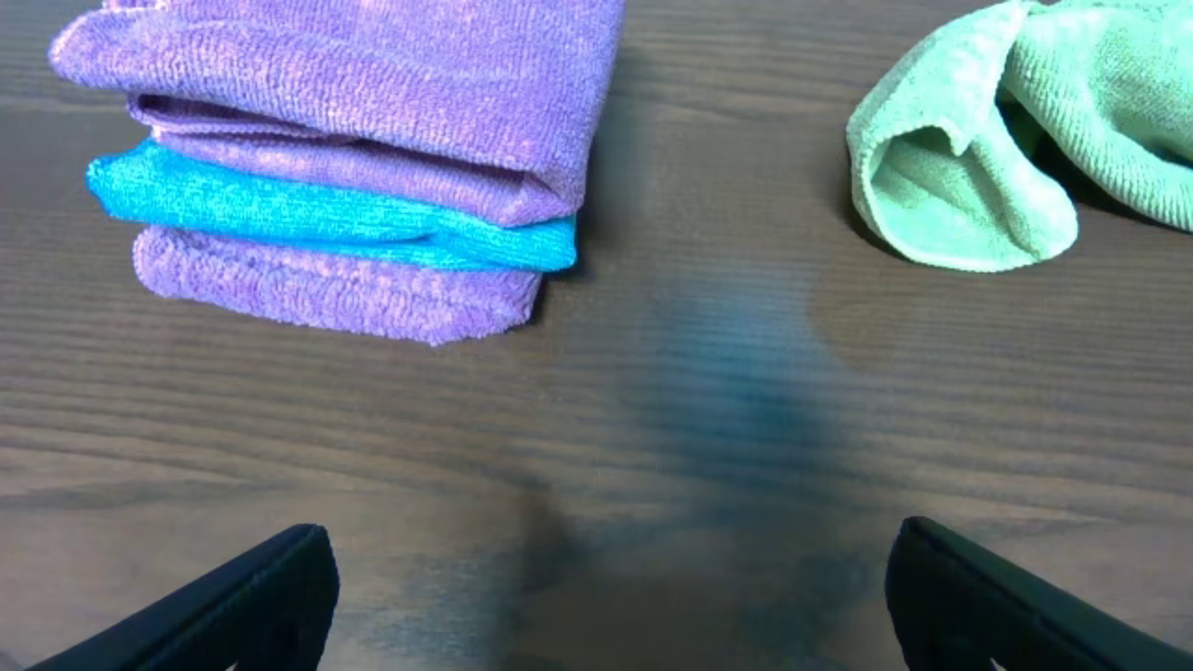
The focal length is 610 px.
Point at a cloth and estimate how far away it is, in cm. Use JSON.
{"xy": [424, 101], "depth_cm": 16.1}
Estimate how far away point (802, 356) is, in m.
0.21
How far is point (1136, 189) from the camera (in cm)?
23.3
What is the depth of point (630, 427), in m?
0.20
